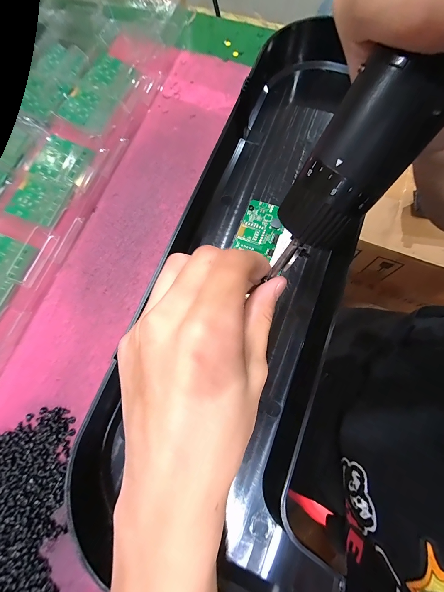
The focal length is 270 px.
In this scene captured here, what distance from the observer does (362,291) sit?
2.259 ft

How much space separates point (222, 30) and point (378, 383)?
18.47 inches

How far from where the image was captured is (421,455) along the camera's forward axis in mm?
230

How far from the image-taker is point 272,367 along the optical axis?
0.218 metres

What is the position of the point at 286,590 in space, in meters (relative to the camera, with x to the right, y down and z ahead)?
(0.042, 0.195, 0.176)

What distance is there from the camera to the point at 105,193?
266mm

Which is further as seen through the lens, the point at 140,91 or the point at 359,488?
the point at 140,91

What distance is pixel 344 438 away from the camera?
0.925 ft

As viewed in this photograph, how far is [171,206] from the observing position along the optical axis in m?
0.263

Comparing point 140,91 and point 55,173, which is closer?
point 55,173

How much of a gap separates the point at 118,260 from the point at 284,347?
0.170 m

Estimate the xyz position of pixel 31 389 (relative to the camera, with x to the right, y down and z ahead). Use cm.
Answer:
(-15.8, 7.8, 22.1)

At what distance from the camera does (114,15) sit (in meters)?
0.307

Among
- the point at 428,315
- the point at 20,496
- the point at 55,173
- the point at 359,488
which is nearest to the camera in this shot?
the point at 20,496

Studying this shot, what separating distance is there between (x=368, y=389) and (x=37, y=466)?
1.078 ft

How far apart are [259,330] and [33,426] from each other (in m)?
0.202

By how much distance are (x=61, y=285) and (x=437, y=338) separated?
39.3cm

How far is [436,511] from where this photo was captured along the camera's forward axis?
196mm

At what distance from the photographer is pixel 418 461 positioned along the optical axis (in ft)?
0.745

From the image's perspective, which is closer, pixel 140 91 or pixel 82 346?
pixel 82 346

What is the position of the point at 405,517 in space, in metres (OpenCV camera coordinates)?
(0.138, 0.166, 0.200)

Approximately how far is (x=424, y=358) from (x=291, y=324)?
17.2 cm

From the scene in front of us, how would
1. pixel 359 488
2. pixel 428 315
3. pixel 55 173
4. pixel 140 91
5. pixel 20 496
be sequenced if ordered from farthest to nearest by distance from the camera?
1. pixel 428 315
2. pixel 140 91
3. pixel 55 173
4. pixel 359 488
5. pixel 20 496
